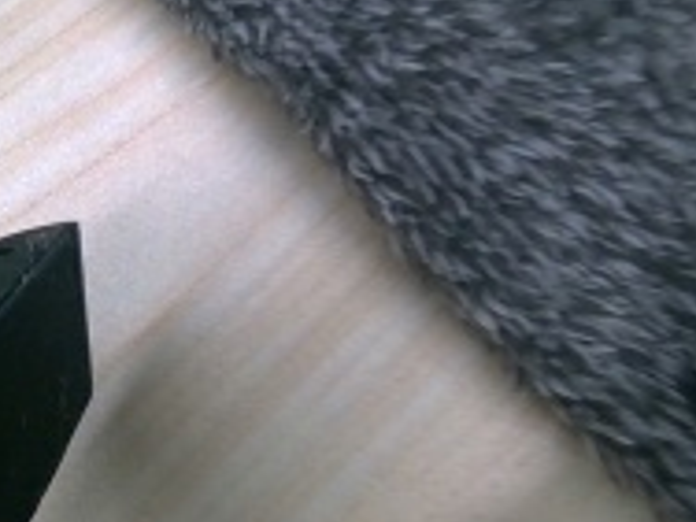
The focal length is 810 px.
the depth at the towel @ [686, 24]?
Roughly 0.104 m from the viewpoint.

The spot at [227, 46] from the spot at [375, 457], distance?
It comes to 0.062 m.

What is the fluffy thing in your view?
It looks like a piece of plush fabric, such as a towel or blanket.

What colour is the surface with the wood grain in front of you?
Pale beige

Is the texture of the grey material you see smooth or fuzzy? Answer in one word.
Fuzzy

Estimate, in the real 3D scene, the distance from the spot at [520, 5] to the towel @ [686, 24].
Best guess: 0.022 m.

